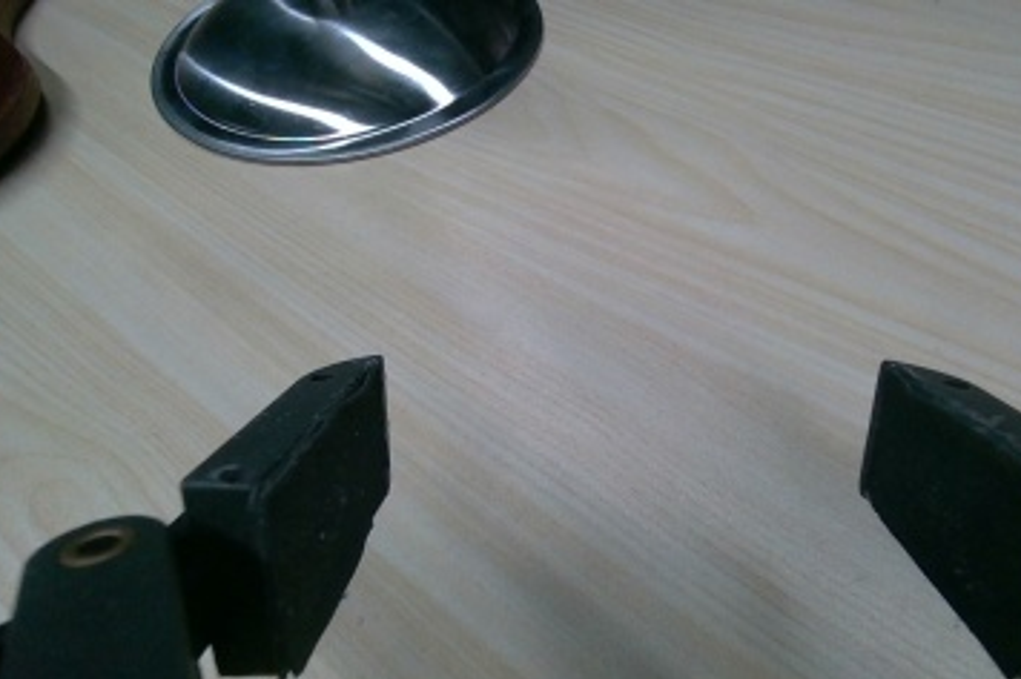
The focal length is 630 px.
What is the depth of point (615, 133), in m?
0.206
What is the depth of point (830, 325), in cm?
15.9
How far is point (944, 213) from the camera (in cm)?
17.9
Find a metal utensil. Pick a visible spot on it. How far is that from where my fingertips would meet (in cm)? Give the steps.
Where the fingertips would meet: at (613, 380), depth ≈ 11.2 cm
Metal utensil: at (293, 78), depth ≈ 22.1 cm
Ahead = object depth - fingertip depth = 22.1 - 11.2 = 10.9 cm
Right of the fingertips ≈ -10.5 cm
Down from the fingertips ≈ -10.1 cm
Total distance = √(ahead² + right² + down²) = √(10.9² + (-10.5)² + (-10.1)²) = 18.2 cm
